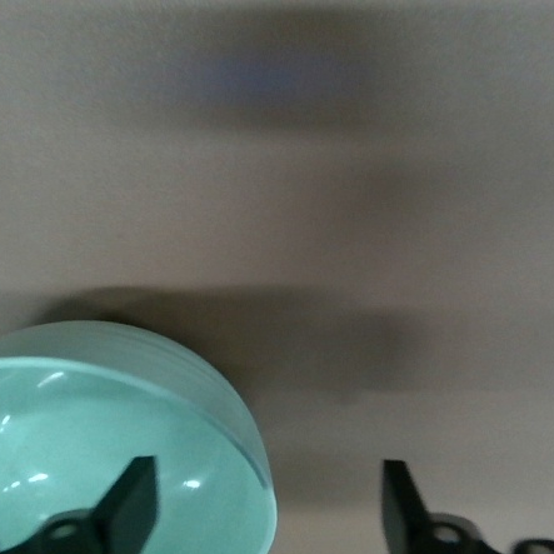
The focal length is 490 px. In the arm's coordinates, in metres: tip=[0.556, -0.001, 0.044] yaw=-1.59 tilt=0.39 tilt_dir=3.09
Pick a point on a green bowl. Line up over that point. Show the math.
Green bowl: pixel (19, 434)
Where the gripper would land: (272, 478)
Gap right in the picture ≈ -0.110 m
Gap up in the picture ≈ -0.016 m, ignoring height (the point only appears above the landing spot because of the viewpoint)
Picture right, in the arm's axes = (cos(yaw), sin(yaw)) = (cos(-1.59), sin(-1.59)) = (-0.019, -1.000)
Picture up, in the arm's axes = (-sin(yaw), cos(yaw)) = (1.000, -0.019)
Move = gap right × picture right + gap up × picture up = -0.110 × (-0.019, -1.000) + (-0.016) × (1.000, -0.019) = (-0.014, 0.110) m
Target = tip + move = (0.556, -0.001) + (-0.014, 0.110) = (0.542, 0.109) m
Distance to move = √((-0.014)² + 0.110²) = 0.111 m
Lined up to begin with (within 0.02 m)? 0.111 ≥ 0.02, so no
